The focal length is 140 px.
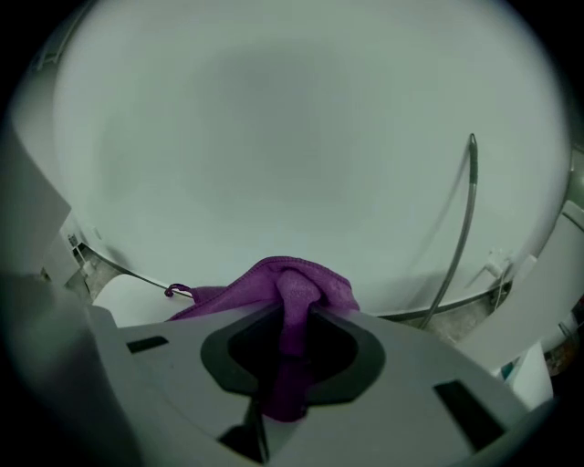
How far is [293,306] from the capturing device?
0.097m

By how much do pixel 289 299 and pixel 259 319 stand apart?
29 millimetres

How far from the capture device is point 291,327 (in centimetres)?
9.8

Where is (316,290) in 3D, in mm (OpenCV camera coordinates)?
(17, 44, 101)

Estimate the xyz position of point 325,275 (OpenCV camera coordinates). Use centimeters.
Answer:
(2.4, 3.2, 10.0)

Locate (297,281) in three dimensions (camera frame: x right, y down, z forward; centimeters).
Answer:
(0.3, 3.5, 9.9)

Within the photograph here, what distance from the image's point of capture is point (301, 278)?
0.101m

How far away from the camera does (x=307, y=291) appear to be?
9.9 cm

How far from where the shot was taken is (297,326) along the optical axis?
9.8 cm

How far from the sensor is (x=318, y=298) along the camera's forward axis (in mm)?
100

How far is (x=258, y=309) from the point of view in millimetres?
89

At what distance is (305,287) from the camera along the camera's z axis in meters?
0.099

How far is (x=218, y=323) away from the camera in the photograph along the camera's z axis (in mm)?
63
